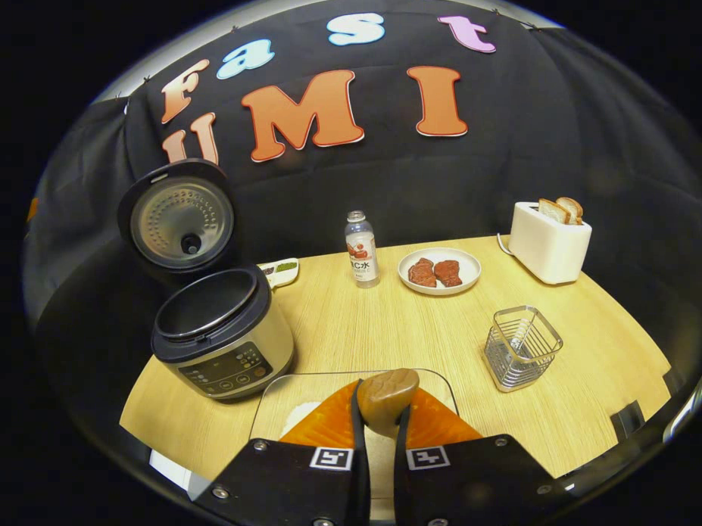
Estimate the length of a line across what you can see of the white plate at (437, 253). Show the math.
True size ≈ 20.5 cm
Edges: (397, 271), (480, 271)
Size in pixels = 480 - 397 = 83 px
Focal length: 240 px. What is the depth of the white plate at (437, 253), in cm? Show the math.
Depth = focal length * true size / size in pixels = 240 * 20.5 / 83 = 59.3 cm
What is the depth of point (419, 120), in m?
0.558
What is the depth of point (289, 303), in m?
0.557
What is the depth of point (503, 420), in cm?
22.5
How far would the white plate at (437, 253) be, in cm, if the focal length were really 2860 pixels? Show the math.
Depth = focal length * true size / size in pixels = 2860 * 20.5 / 83 = 706.4 cm
